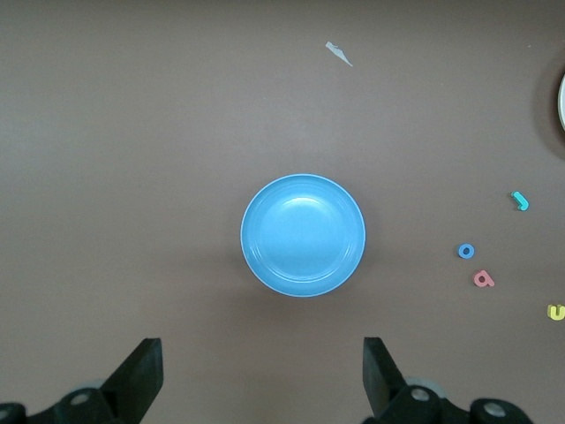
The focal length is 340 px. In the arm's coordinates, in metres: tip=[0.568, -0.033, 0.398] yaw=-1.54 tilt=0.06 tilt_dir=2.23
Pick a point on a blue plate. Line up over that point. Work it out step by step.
Blue plate: at (303, 225)
Where the gripper would land: (291, 223)
Error right in the picture ~ 0.019 m
Error up in the picture ~ -0.004 m
Picture right, in the arm's axes = (cos(yaw), sin(yaw)) = (cos(-1.54), sin(-1.54)) = (0.031, -1.000)
Picture up, in the arm's axes = (-sin(yaw), cos(yaw)) = (1.000, 0.031)
Move = error right * picture right + error up * picture up = 0.019 * (0.031, -1.000) + (-0.004) * (1.000, 0.031) = (-0.003, -0.019) m
Target = tip + move = (0.568, -0.033) + (-0.003, -0.019) = (0.565, -0.052) m
Length of the move = sqrt((-0.003)**2 + (-0.019)**2) = 0.019 m
Already lined up (within 0.02 m)? 0.019 < 0.02, so yes
